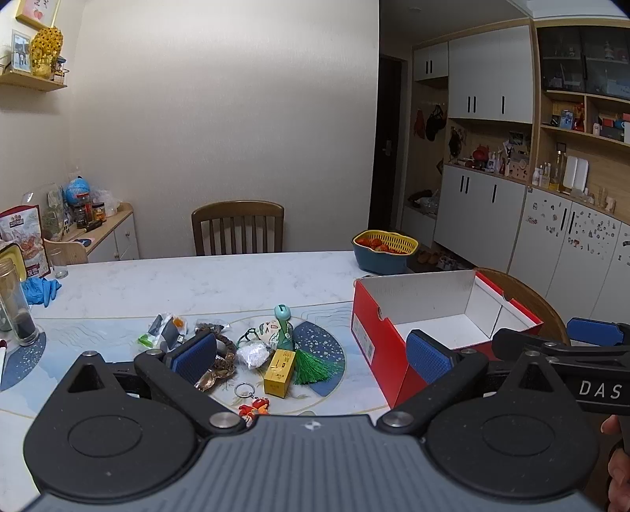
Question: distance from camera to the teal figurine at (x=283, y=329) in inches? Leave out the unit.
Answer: 19.2

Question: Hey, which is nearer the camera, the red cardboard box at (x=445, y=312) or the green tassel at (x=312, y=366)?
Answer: green tassel

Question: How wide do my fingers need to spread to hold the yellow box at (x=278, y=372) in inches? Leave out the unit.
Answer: 1.4

